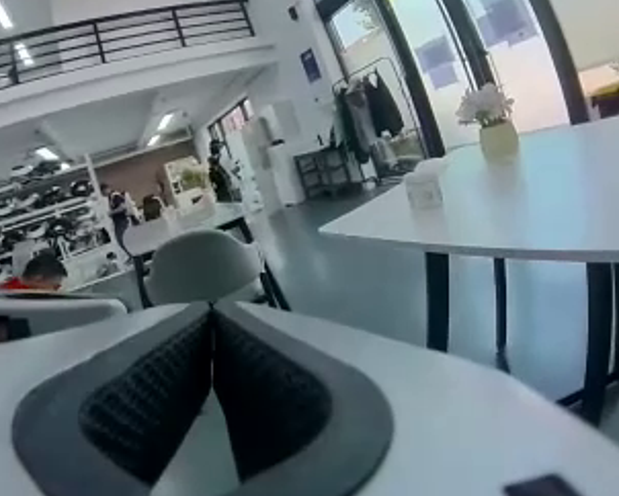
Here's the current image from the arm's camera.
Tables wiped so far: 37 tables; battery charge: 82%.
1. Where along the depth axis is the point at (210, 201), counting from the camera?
It's roughly 1.45m from the lens.
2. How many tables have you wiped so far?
You have wiped 37 tables so far.
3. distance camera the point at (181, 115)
It's 5.27m away.
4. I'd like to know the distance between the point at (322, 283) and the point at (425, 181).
Around 1.77m, point to point.
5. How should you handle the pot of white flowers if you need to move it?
Gently, keeping it upright.
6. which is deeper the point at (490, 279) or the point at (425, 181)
The point at (490, 279) is deeper.
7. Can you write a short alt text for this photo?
A tilted view from a gripper over white tables in a bright indoor space with a railed upper level.
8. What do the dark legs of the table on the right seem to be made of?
They seem to be made of black-painted metal.
